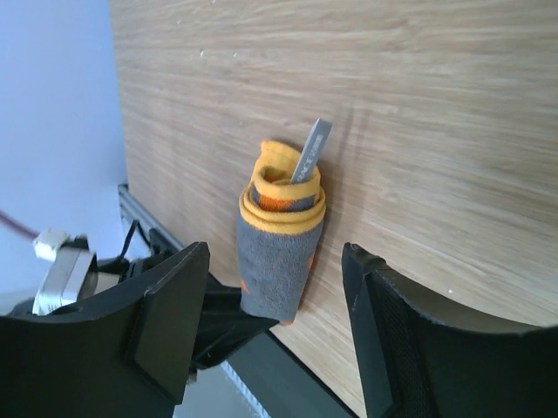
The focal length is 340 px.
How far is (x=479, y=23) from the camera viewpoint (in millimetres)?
155

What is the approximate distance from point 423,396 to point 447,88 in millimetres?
152

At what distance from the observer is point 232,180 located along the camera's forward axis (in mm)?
358

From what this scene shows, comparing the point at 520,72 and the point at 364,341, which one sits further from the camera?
the point at 520,72

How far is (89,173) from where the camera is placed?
69.8 cm

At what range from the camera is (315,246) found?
253 millimetres

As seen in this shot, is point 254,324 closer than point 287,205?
No

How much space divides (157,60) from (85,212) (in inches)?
16.62

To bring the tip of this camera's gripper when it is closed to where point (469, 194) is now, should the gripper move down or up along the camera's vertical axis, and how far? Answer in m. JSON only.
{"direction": "up", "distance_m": 0.025}

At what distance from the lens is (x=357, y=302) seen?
124 millimetres

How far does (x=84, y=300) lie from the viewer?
0.265 ft

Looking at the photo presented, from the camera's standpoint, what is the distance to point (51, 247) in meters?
0.239

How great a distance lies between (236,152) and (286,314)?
0.163 m

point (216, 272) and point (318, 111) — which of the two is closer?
point (318, 111)

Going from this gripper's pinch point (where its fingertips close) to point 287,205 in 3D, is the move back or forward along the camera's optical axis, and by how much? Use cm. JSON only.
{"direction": "forward", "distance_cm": 7.9}

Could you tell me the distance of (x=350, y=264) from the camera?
138 millimetres

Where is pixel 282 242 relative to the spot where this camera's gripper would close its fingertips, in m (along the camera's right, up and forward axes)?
(0.004, -0.005, 0.086)

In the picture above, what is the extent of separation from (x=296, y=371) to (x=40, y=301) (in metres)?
0.227

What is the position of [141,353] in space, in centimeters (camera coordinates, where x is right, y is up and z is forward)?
(-3.2, -3.4, 7.9)

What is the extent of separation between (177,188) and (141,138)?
0.146 meters

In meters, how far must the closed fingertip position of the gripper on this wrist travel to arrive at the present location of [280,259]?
0.097

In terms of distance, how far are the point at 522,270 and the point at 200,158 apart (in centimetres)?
33.7

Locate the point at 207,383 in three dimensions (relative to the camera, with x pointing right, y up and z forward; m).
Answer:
(-0.114, -0.277, 0.536)

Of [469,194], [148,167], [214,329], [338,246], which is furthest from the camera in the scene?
[148,167]

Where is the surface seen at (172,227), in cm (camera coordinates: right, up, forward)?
(-16.9, -3.0, 53.3)

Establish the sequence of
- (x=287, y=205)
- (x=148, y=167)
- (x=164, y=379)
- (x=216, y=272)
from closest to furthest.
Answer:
(x=164, y=379)
(x=287, y=205)
(x=216, y=272)
(x=148, y=167)

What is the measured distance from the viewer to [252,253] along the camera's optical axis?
0.248 metres
